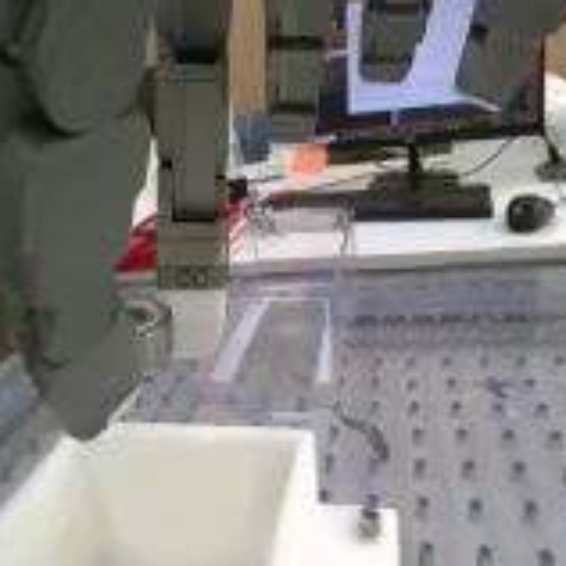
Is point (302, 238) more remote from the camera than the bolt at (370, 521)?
yes
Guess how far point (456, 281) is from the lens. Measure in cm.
About 46.3 cm from the camera.
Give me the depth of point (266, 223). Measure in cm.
I'd estimate 48.0 cm.
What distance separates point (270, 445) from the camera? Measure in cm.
Looks like 18.8 cm.
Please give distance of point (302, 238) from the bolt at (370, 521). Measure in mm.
Roughly 282 mm.
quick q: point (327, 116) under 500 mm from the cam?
no
